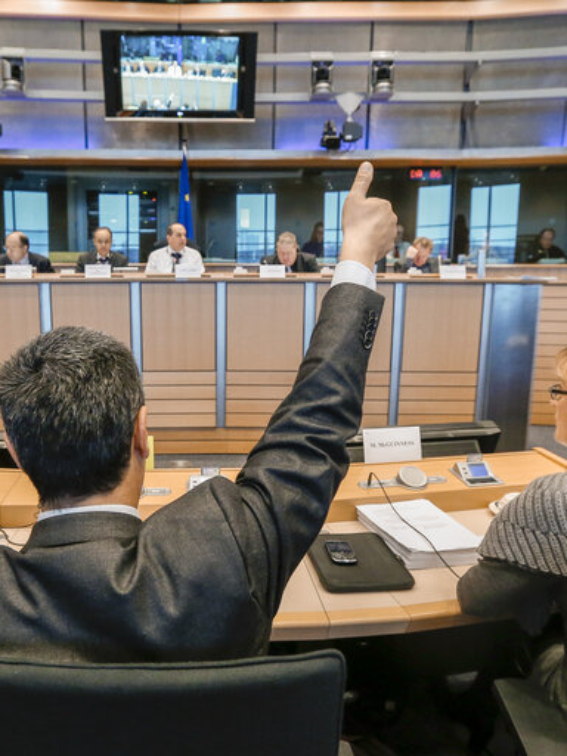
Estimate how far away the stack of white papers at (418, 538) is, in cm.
147.3
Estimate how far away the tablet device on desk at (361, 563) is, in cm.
131.0
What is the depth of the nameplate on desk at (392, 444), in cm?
181.2
